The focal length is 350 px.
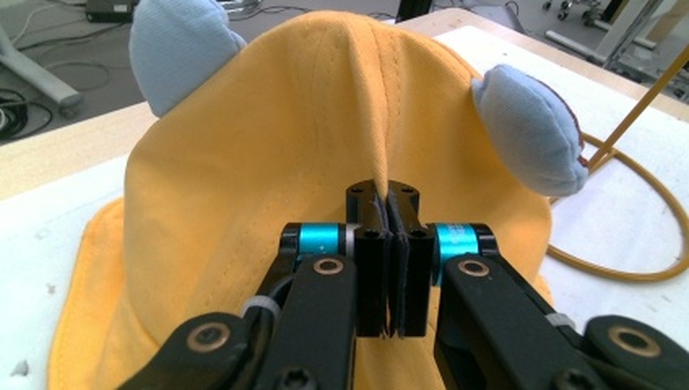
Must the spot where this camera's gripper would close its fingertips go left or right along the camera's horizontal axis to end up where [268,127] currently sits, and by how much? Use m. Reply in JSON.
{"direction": "left", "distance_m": 0.035}

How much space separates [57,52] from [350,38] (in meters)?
1.82

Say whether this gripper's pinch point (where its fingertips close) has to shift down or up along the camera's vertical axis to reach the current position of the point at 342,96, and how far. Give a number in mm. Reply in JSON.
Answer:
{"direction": "up", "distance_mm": 33}

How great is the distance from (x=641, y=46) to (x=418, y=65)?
11.250 feet

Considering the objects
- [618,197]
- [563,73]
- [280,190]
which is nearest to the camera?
[280,190]

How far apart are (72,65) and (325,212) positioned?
1723 mm

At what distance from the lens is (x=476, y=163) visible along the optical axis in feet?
0.35

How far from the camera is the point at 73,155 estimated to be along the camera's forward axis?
22.4 cm

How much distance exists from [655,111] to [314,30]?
428 mm

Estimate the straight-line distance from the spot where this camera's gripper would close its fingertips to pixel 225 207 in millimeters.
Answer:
54

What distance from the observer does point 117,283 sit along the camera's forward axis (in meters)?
0.14

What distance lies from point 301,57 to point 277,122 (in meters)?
0.02

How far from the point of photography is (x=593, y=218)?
23.7 cm

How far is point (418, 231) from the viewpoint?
0.08 metres

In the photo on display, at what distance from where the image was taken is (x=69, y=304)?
0.14m

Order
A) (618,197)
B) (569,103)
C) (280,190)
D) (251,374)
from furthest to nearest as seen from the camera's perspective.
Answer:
(569,103) → (618,197) → (280,190) → (251,374)

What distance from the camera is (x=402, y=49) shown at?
0.11 m

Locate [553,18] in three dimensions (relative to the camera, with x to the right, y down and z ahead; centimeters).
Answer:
(161.0, -136.1, 270.0)

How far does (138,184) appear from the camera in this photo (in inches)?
5.00

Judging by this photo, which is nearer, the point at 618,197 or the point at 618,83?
the point at 618,197

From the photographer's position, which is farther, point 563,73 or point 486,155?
point 563,73

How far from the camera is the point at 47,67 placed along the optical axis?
1.33 meters

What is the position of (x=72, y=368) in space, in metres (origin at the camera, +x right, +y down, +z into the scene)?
(-0.096, 0.061, 0.123)

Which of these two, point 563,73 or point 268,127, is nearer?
point 268,127

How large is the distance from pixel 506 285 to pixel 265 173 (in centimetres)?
8.1

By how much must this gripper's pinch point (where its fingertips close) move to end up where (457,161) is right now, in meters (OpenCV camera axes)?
(0.024, -0.017, -0.007)

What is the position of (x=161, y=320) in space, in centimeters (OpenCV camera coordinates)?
(-5.5, 3.8, 10.5)
